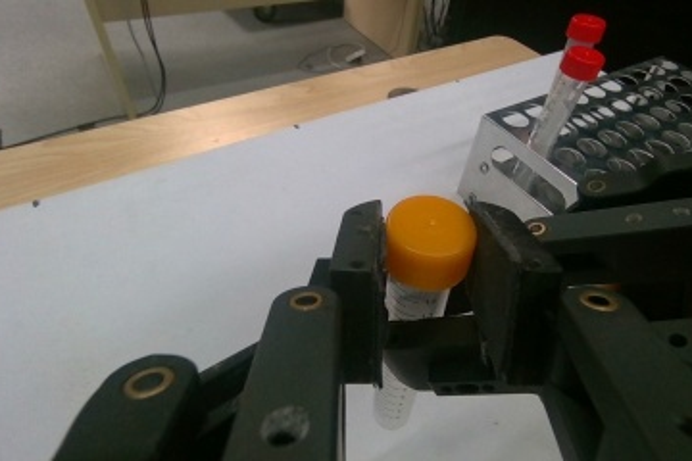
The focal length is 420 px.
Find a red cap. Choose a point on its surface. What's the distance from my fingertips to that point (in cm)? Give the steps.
Where the fingertips would meet: pixel (417, 258), depth ≈ 11.4 cm
Red cap: pixel (581, 62), depth ≈ 22.5 cm
Ahead = object depth - fingertip depth = 22.5 - 11.4 = 11.1 cm
Right of the fingertips ≈ 9.9 cm
Down from the fingertips ≈ -9.9 cm
Distance = sqrt(ahead^2 + right^2 + down^2) = sqrt(11.1^2 + 9.9^2 + (-9.9)^2) = 17.9 cm
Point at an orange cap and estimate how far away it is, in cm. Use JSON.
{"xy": [429, 225], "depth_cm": 9.9}
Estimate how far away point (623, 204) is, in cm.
11.9
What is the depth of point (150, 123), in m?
0.389
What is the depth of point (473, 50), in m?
0.575
